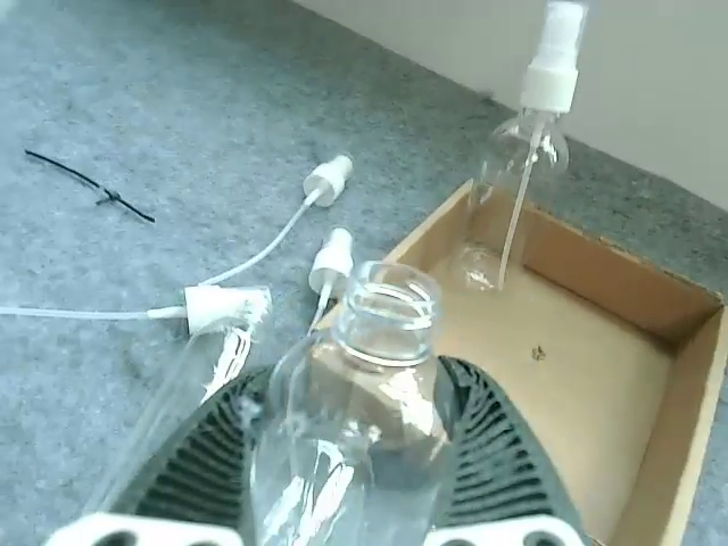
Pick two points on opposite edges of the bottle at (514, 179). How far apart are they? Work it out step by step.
Physical span ≈ 14.4 cm
Endpoints: (467, 287), (582, 30)
Apparent span = sqrt((582 - 467)^2 + (287 - 30)^2) = 282 px
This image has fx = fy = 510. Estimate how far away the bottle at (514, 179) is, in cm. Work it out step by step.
Distance = focal length * physical span / apparent span = 510 * 14.4 / 282 = 26.0 cm
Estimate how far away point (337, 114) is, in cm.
41.6
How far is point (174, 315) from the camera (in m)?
0.262
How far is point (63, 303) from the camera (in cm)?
26.0
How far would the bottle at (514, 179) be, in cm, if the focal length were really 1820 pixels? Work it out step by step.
Distance = focal length * physical span / apparent span = 1820 * 14.4 / 282 = 92.9 cm
